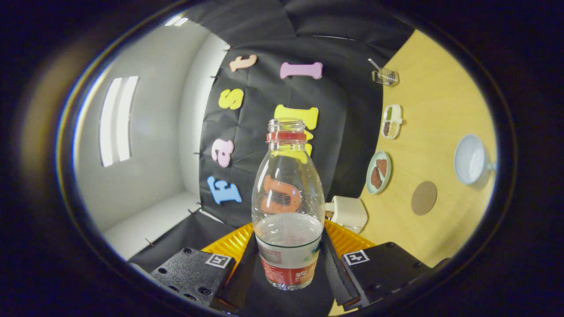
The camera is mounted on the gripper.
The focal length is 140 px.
How far from the surface at (398,178) is the surface at (333,127)?
A: 33.8 cm B: 49.1 cm C: 23.3 cm D: 16.1 cm
Answer: B: 49.1 cm
Depth to the surface at (398,178), please.
A: 38.5 cm B: 58.5 cm C: 88.9 cm
Answer: A: 38.5 cm
Q: distance between the surface at (313,207) and the surface at (294,240)?
A: 4.5 cm B: 3.1 cm
Answer: B: 3.1 cm
Distance between the surface at (224,86) and the surface at (191,230) please
A: 68.0 cm B: 46.1 cm C: 100.4 cm D: 148.1 cm
Answer: D: 148.1 cm
Need depth of the surface at (249,145) from the camera.
A: 444.7 cm B: 46.7 cm C: 209.8 cm D: 99.0 cm
Answer: D: 99.0 cm
How much greater is the camera distance to the surface at (333,127) than to the surface at (294,240)?
A: 31.9 cm B: 15.2 cm C: 66.9 cm
Answer: C: 66.9 cm
Is the distance from the camera to the surface at (191,230) smaller than the distance from the camera to the surface at (313,207)?
A: Yes B: No
Answer: B: No
